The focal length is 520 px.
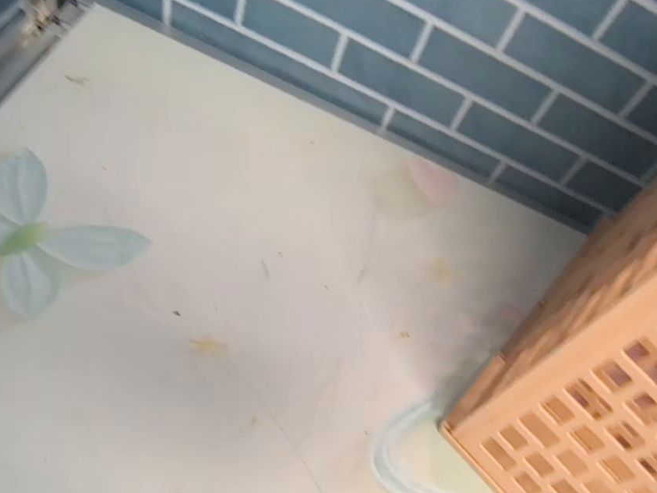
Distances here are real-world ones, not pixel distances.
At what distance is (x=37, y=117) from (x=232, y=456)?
0.896 feet

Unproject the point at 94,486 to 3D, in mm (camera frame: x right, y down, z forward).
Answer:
(-121, 119, 276)

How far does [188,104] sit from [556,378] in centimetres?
34.4

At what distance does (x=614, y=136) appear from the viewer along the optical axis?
0.479 meters

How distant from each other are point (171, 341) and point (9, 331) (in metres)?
0.086

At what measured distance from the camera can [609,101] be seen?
46.0cm

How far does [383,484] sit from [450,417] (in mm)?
67

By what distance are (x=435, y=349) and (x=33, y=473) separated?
0.257 metres

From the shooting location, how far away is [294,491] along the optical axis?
298mm

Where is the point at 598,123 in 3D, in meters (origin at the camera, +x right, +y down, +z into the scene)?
(0.250, -0.104, 0.474)

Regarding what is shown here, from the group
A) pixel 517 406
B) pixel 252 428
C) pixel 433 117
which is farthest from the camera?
pixel 433 117

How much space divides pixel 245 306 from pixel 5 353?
0.136 metres

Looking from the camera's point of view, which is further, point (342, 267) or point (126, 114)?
point (126, 114)

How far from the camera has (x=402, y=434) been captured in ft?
1.098

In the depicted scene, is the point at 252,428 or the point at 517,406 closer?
the point at 517,406

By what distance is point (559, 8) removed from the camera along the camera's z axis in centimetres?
42.4

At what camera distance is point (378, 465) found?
0.319 m

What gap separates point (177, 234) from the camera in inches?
14.97

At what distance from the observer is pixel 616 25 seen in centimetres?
42.0

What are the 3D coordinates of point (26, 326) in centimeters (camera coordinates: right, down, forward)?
(-17.3, 4.5, 31.7)

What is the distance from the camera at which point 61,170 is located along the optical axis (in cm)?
38.7

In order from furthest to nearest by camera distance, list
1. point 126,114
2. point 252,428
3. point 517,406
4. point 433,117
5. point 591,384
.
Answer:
point 433,117, point 126,114, point 252,428, point 517,406, point 591,384

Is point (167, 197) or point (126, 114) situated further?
point (126, 114)
